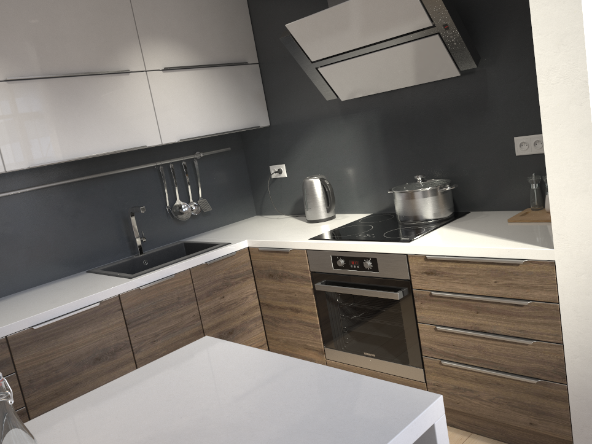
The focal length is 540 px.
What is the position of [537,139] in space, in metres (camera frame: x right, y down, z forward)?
(1.06, -0.36, 2.40)

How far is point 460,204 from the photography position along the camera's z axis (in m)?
2.75

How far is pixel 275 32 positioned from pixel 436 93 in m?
1.16

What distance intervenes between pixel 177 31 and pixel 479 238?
6.58 ft

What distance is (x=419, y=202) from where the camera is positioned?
2.57 meters

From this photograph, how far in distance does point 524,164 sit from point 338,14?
1089mm

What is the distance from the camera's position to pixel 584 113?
170cm

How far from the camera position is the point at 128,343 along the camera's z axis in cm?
254

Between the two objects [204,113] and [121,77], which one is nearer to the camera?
[121,77]

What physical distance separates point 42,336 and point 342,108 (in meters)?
1.94

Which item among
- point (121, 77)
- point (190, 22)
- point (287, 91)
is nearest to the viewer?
point (121, 77)

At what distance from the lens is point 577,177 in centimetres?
176

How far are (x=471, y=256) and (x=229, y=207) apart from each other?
1986 mm

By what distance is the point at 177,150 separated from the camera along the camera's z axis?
11.2ft

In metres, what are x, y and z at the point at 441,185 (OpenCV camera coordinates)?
(0.68, -0.17, 2.56)

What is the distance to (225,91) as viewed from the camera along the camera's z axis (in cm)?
330

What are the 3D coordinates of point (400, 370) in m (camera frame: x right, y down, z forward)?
(0.48, 0.68, 2.50)

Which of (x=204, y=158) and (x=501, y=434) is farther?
(x=204, y=158)

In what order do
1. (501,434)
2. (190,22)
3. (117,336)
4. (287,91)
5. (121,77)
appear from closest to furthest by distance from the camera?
(501,434), (117,336), (121,77), (190,22), (287,91)

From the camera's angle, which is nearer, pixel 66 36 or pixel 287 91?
pixel 66 36

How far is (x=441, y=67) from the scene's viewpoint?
2.52m

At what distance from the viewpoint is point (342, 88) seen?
293cm

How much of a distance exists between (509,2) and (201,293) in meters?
1.98
